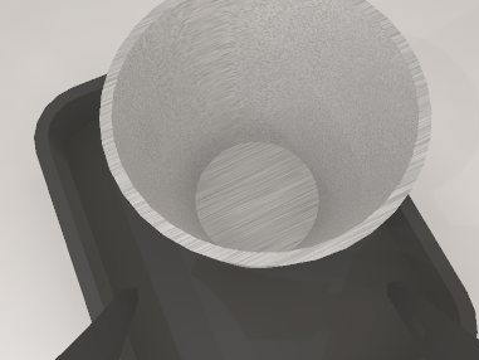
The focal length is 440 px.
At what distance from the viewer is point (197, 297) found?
174 mm

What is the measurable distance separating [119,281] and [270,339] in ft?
0.210

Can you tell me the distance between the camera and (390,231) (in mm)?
182

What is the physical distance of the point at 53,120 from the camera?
181mm

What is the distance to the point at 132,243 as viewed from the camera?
183 mm

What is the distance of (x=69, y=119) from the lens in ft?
0.625

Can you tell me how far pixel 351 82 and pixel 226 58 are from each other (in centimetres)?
4.1

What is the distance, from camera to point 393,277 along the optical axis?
17.6 cm

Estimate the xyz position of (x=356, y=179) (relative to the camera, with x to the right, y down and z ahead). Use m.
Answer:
(0.038, 0.000, 0.143)

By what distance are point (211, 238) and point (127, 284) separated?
0.039 metres

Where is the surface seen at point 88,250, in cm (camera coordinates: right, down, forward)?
(-5.8, 2.7, 16.7)

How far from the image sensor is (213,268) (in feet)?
0.585

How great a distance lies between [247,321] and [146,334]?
0.040 m

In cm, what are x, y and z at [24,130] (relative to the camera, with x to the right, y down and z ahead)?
(-10.0, -2.3, 20.5)

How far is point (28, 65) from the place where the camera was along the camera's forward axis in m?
0.217

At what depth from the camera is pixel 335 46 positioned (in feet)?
0.441
